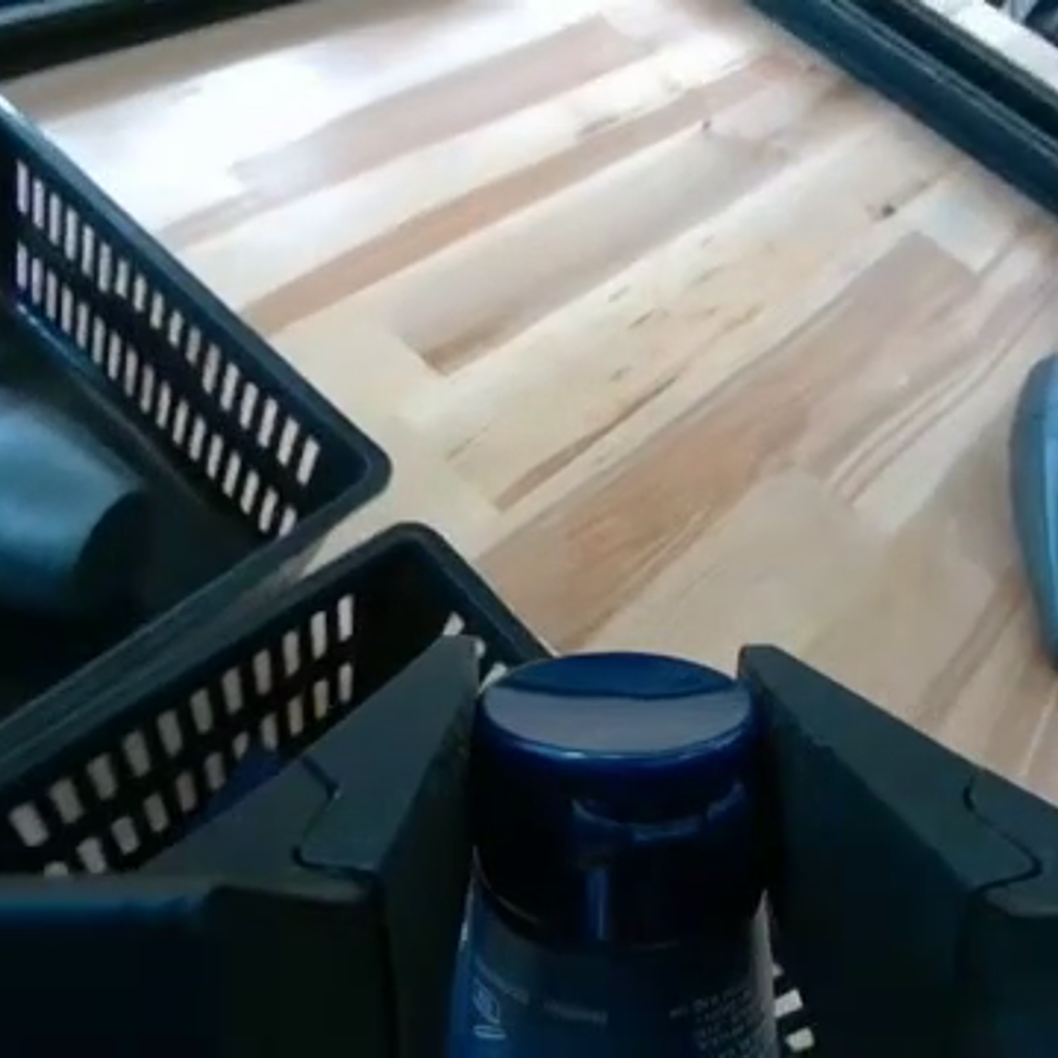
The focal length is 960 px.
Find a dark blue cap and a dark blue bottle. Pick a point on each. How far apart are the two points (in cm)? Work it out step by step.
Dark blue cap: pixel (615, 733), depth ~ 8.7 cm
Dark blue bottle: pixel (615, 944), depth ~ 8.4 cm
Offset in the image plane ~ 1.8 cm
Depth offset = 8.7 - 8.4 = 0.3 cm
Straight-line distance = sqrt(offset in the image plane**2 + depth offset**2) = sqrt(1.8**2 + 0.3**2) = 1.8 cm
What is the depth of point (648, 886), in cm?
8.3
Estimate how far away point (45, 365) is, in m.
0.266
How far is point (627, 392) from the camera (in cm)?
32.5
